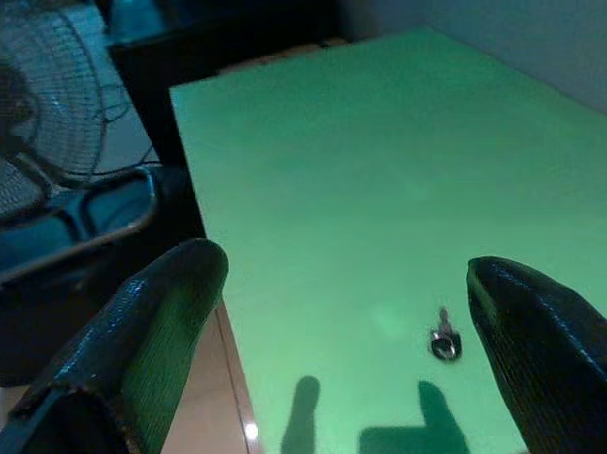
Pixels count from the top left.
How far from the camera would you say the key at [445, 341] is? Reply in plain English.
The camera sees the key at [445, 341] at a depth of 268 millimeters.
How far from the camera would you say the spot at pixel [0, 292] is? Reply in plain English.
The camera sees the spot at pixel [0, 292] at a depth of 719 millimeters.
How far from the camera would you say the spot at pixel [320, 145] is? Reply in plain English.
The camera sees the spot at pixel [320, 145] at a depth of 458 millimeters.
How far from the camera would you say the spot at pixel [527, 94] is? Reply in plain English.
The camera sees the spot at pixel [527, 94] at a depth of 477 millimeters.
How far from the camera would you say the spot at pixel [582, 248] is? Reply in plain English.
The camera sees the spot at pixel [582, 248] at a depth of 309 millimeters.
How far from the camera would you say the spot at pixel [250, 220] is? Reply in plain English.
The camera sees the spot at pixel [250, 220] at a depth of 386 millimeters.
